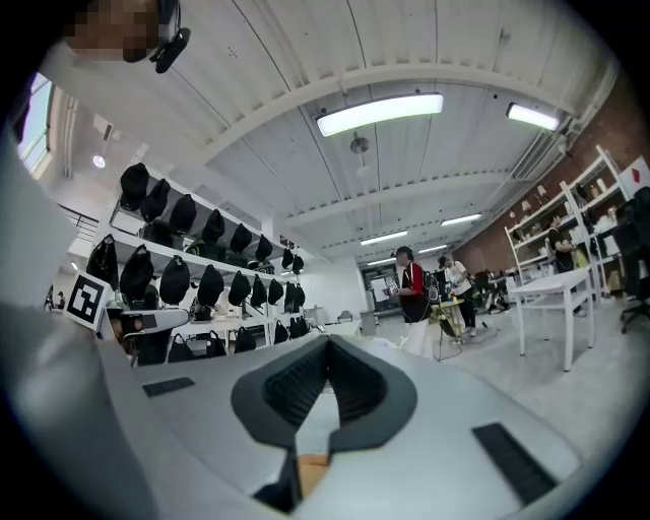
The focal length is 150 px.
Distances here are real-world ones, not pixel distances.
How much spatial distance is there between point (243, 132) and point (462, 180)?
3.48 metres

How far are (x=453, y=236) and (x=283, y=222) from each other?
18.024ft

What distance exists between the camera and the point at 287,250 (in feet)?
5.89

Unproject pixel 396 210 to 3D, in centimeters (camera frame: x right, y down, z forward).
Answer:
(151.9, -111.2, 318.2)

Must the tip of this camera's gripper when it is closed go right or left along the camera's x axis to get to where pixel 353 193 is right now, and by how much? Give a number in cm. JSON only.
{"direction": "right", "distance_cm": 45.3}

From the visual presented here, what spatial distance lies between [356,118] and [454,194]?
3012mm

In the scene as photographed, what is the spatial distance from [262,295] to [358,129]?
201.9 cm

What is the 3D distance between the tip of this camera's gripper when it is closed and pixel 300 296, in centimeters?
181.9

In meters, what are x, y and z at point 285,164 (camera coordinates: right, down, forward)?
(-0.568, -1.277, 1.797)

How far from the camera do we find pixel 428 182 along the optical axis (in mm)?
2301

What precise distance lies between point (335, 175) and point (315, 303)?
4.04 m

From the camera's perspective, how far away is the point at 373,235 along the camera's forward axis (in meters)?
4.33

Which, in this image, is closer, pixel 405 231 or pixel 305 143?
pixel 305 143

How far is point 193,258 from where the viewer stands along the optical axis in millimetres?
742

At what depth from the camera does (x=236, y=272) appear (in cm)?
106.4

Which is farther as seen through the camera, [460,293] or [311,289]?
[311,289]

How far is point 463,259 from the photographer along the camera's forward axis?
14.135 ft

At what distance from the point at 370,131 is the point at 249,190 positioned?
73.23 inches

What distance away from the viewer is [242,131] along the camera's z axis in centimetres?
109.0

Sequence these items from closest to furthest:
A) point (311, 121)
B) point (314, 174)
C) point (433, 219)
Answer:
1. point (311, 121)
2. point (314, 174)
3. point (433, 219)

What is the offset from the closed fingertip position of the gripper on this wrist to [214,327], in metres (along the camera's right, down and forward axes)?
(-0.699, 0.364, 0.671)

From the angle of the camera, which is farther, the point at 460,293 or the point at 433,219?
the point at 433,219

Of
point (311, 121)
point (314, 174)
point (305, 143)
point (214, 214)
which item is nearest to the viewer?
point (214, 214)

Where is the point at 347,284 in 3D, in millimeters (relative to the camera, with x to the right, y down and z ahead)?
(617, 795, 4883)

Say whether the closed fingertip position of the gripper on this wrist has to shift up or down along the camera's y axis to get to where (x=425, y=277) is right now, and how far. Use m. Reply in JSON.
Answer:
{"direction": "down", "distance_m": 0.150}

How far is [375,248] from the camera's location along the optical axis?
4.82 meters

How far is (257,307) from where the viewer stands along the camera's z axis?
1172 mm
